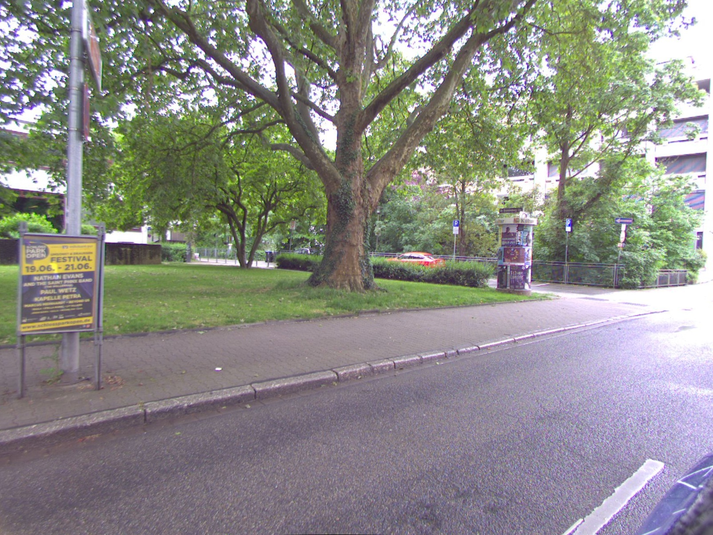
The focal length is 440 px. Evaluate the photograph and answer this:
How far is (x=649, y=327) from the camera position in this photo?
10.8 metres

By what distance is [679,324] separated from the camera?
37.1 ft

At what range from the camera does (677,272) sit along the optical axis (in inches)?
1075

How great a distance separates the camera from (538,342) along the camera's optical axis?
335 inches

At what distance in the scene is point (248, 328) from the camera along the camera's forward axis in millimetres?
7779

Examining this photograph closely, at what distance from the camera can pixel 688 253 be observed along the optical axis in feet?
94.6

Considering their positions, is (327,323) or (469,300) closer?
(327,323)

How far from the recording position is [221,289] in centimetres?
1242

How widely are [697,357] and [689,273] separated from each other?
88.8 ft

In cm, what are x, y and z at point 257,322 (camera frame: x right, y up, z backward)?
(-187, -99, -823)

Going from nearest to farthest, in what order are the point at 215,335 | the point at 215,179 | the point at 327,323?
the point at 215,335 < the point at 327,323 < the point at 215,179

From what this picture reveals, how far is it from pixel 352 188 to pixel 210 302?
4907mm

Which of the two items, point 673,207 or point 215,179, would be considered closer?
point 215,179

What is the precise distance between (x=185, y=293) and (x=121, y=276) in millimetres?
5276

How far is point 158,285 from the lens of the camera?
43.2 ft

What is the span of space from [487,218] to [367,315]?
104 ft

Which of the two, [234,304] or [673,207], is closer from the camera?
[234,304]

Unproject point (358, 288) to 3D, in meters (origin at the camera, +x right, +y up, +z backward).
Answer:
(0.05, -0.56, -12.25)

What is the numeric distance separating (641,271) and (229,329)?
22566 mm

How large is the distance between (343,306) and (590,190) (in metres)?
21.5

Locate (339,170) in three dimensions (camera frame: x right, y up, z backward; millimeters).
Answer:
(-472, 2541, -11990)

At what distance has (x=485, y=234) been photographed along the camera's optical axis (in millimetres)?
34661

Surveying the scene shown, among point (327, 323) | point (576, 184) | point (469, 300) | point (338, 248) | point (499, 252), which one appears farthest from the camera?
point (576, 184)
